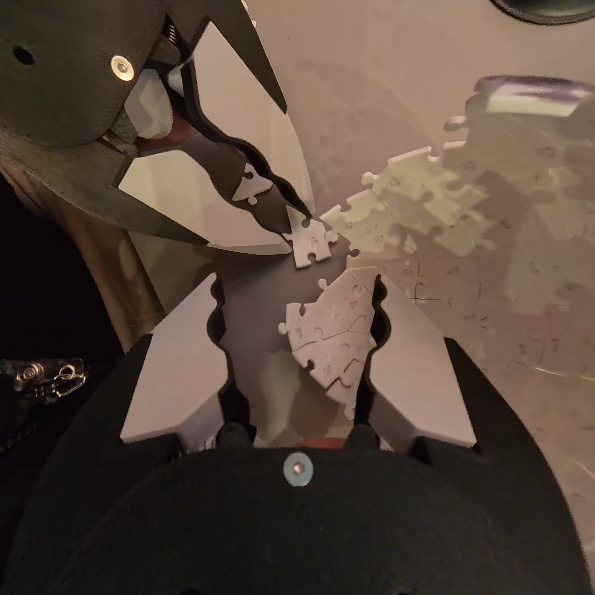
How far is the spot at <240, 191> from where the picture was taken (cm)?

16.9 centimeters

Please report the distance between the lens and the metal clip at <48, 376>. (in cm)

13.5 centimeters

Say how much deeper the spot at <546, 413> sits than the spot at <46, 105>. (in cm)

2.1 centimeters

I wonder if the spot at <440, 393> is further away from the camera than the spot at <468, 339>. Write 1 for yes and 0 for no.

0

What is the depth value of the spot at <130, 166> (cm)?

9.3 centimeters

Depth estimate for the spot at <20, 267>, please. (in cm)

15.5 centimeters

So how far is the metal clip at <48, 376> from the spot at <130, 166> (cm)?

12.4 centimeters

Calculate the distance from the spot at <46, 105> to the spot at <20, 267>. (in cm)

13.2 centimeters

